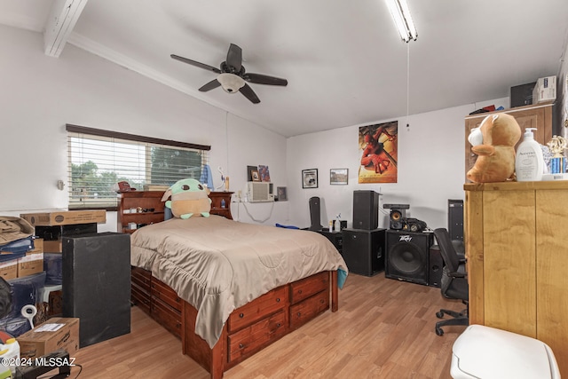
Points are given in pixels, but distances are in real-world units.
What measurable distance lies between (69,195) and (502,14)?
4.55m

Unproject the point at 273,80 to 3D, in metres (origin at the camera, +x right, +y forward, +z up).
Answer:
(-0.11, 2.79, 1.14)

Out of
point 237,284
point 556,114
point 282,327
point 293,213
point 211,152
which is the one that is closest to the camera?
point 237,284

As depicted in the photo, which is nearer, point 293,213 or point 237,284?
point 237,284

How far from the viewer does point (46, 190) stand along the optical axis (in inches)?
117

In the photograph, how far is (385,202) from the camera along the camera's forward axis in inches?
171

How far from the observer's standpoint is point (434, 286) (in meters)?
3.48

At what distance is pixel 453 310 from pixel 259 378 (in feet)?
7.21

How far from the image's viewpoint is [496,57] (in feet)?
8.40

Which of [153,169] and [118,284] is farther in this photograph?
[153,169]

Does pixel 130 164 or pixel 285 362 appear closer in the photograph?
pixel 285 362

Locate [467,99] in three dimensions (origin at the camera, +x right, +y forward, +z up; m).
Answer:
(2.39, 3.49, 1.17)

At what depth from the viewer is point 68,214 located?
8.41ft

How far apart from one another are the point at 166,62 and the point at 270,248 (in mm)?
2883

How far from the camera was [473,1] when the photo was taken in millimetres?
1979

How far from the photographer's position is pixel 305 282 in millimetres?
2490

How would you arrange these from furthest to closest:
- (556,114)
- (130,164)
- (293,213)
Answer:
(293,213), (130,164), (556,114)

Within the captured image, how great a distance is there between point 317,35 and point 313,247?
203cm

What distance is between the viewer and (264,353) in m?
2.03

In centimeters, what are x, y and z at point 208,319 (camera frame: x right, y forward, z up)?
(-48, 169, -82)

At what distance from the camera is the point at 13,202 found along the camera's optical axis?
2764 mm

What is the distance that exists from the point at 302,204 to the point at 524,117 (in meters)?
3.61

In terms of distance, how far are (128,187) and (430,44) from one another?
3.68m
